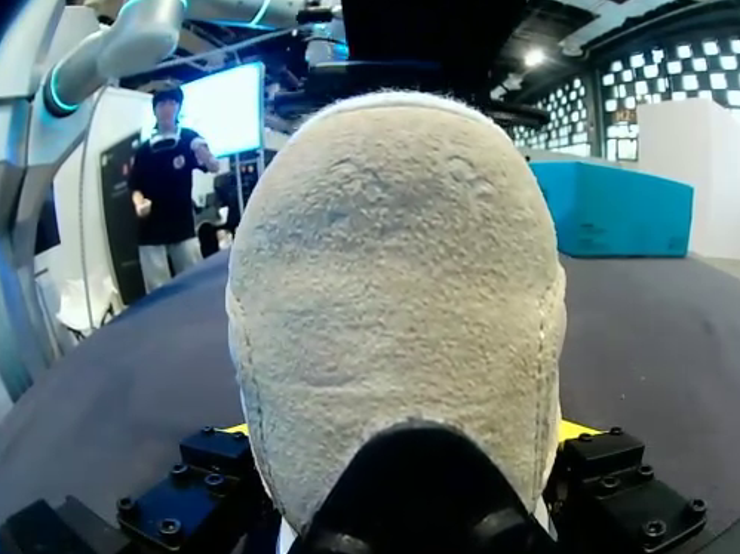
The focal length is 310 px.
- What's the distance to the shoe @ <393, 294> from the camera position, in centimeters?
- 5.1 centimeters, roughly.
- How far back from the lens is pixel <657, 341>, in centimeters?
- Roughly 15.3 centimeters from the viewpoint.
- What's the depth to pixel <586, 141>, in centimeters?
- That's 487.1 centimeters.
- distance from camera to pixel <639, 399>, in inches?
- 4.4 inches from the camera.
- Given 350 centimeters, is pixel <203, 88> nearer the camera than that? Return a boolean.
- True
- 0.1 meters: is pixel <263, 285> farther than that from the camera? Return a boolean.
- False
